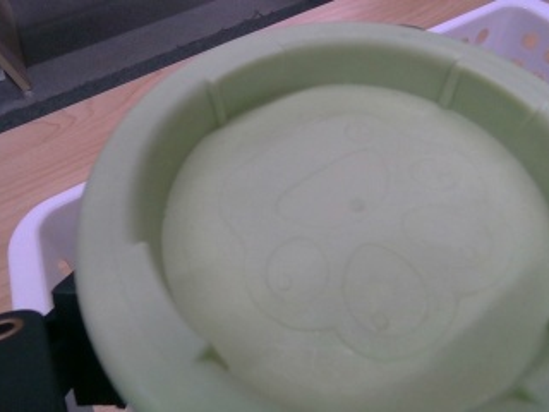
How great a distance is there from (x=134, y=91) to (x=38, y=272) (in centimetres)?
19.8

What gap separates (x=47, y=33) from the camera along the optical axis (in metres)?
1.45

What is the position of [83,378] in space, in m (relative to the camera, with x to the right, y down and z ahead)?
(-0.032, 0.029, 0.063)

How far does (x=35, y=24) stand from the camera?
1.49 meters

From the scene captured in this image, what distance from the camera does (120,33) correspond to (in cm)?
141.2

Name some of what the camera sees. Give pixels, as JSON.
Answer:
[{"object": "pale green lid", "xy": [342, 232]}]

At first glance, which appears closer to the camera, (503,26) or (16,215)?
(503,26)

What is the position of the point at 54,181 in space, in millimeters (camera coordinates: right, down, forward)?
(-144, -16, 251)

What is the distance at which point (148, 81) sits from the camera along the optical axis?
0.966 ft

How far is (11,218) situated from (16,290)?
138mm

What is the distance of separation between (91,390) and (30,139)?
0.877 feet

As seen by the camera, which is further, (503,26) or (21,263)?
(503,26)

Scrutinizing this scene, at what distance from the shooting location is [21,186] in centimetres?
25.1

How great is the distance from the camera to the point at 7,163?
26.4 centimetres

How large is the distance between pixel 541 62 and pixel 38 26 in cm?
178.1

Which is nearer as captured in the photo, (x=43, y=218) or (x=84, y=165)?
(x=43, y=218)

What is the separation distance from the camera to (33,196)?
24.5cm

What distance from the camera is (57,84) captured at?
1287mm
